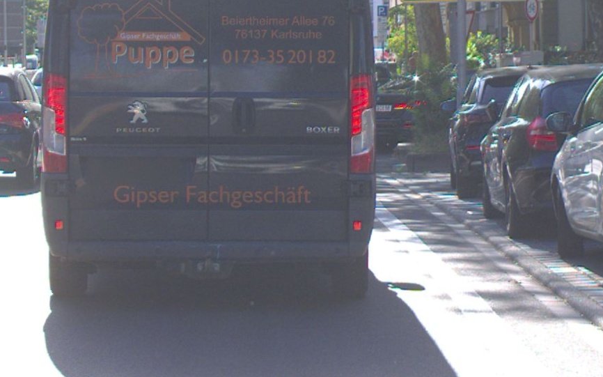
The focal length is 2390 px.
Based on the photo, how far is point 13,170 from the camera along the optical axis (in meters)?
27.6

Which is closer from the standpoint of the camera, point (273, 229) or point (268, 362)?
point (268, 362)

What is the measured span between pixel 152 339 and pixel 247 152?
137 cm

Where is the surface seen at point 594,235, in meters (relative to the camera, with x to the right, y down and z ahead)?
(2.15, 0.35, 17.54)

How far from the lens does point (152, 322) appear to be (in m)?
13.9

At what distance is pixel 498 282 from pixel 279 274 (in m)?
2.80

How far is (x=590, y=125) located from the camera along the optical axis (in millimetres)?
17135

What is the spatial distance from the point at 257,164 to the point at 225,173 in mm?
195

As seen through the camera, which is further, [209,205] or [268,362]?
[209,205]

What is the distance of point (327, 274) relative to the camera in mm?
14044

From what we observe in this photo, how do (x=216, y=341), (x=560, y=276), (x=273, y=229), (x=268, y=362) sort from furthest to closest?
(x=560, y=276) > (x=273, y=229) > (x=216, y=341) > (x=268, y=362)

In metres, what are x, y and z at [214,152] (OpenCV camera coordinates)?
(-0.50, -0.20, 13.90)

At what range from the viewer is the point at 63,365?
12.0 metres

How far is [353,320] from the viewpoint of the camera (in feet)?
46.4

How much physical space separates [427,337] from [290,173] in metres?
1.35

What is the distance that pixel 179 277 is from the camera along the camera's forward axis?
14828 millimetres

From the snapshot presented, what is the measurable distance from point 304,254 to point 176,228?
76 centimetres

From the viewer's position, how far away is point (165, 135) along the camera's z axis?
1391cm

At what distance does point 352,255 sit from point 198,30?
1.58m

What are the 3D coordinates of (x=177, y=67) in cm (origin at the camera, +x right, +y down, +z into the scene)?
(-72, -70, 1389)

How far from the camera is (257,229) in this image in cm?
1398

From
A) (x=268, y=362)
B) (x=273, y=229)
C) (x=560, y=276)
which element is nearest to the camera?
(x=268, y=362)

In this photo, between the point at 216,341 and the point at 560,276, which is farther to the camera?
the point at 560,276
